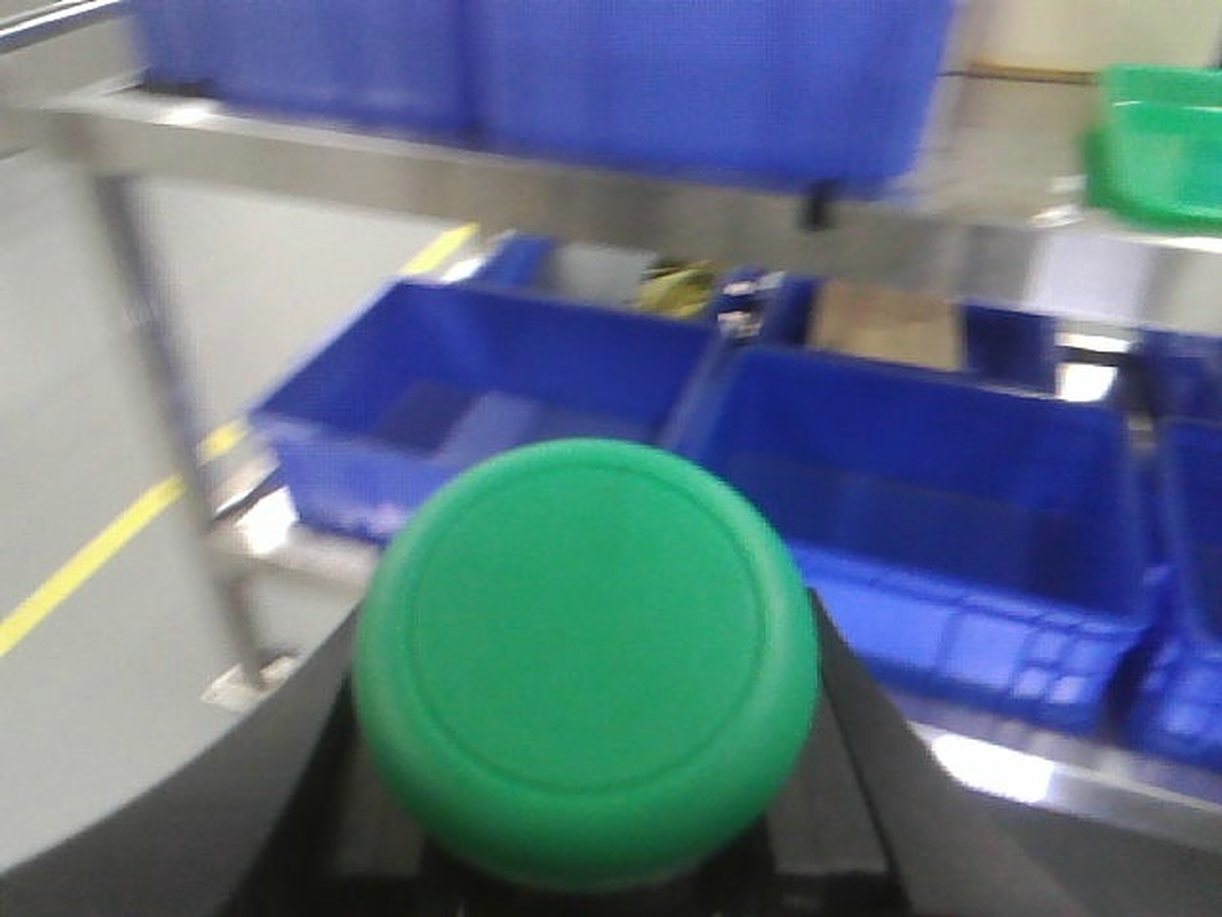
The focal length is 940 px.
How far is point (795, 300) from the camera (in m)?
1.257
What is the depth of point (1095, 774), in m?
0.827
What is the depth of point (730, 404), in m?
1.088
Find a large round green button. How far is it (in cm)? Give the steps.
Position in the image: (587, 667)
Edges: (356, 663), (816, 663)
Apparent size = 816 - 356 = 460 px
Real size ≈ 3.9 cm
Distance = focal length · real size / apparent size = 940 · 3.9 / 460 = 8.0 cm
